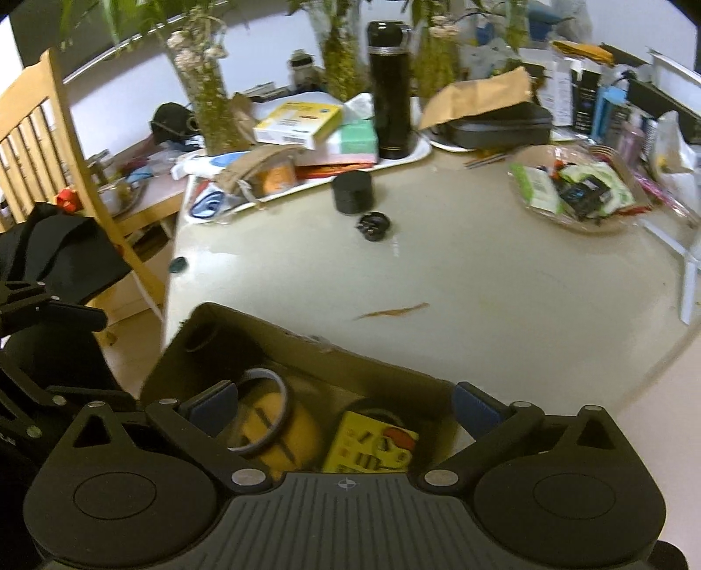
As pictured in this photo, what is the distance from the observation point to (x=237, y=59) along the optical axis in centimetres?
80.3

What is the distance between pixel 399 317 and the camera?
33.0cm

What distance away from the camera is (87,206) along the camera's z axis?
0.529 metres

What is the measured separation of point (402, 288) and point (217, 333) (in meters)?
0.197

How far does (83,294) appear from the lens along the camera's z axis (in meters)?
0.453

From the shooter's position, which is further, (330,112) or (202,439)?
(330,112)

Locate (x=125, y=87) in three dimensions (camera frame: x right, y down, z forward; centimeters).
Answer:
(-73.9, -72.7, 72.7)

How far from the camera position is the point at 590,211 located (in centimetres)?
35.3

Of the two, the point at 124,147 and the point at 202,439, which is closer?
the point at 202,439

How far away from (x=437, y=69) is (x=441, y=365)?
0.614 meters

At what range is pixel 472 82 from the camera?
439 millimetres

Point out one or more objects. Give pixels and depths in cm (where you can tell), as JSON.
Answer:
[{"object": "card", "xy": [373, 443], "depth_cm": 20.5}, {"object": "wooden chair", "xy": [57, 145]}]

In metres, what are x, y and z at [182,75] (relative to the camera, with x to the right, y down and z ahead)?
(-0.289, -0.405, 0.420)

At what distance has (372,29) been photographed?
1.139 feet

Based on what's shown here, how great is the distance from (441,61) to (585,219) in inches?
17.33

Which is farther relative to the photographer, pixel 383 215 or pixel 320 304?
pixel 383 215

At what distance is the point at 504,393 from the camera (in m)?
0.265

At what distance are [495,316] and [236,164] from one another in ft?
1.340
